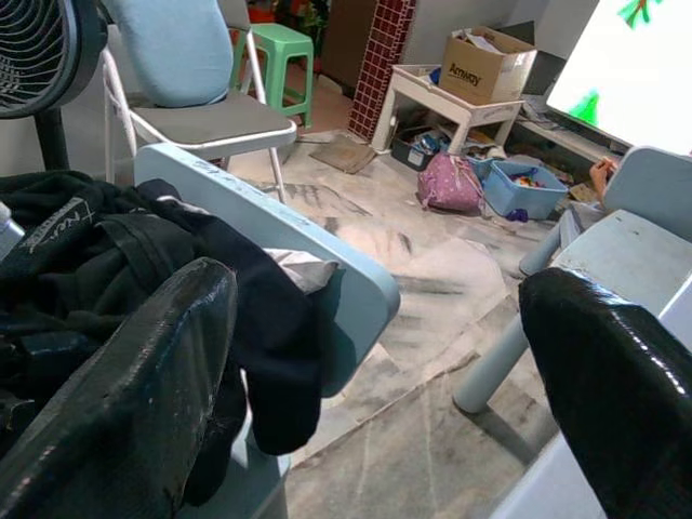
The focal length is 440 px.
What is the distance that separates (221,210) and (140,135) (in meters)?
0.72

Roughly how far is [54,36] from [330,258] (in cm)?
47.0

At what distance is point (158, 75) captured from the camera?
3.474 ft

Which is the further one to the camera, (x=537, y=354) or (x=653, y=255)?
(x=653, y=255)

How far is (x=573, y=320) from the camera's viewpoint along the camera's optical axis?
80 mm

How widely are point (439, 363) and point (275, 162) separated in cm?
74.1

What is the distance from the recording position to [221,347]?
9.1cm

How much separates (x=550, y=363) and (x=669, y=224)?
1.27 meters

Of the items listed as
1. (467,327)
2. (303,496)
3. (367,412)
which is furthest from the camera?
(467,327)

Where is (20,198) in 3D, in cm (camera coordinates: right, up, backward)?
(-27.9, 4.8, -37.2)

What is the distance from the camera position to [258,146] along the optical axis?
1.11m

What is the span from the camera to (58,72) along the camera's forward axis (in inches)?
22.34

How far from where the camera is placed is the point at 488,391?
1.01 m

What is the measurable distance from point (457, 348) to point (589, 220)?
0.57 metres

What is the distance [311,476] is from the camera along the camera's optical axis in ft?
2.88

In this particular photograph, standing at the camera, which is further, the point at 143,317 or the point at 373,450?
the point at 373,450

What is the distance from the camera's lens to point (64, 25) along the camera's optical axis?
0.54 meters

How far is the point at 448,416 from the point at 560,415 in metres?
1.04

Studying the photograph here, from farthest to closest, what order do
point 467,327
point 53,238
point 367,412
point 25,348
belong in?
1. point 467,327
2. point 367,412
3. point 53,238
4. point 25,348

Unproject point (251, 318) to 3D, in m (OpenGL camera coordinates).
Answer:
(-0.077, -0.051, -0.353)

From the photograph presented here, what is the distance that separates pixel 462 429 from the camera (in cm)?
102.7

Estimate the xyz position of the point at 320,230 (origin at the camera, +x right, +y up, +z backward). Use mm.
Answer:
(-27, 24, -445)

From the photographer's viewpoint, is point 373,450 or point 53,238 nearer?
point 53,238
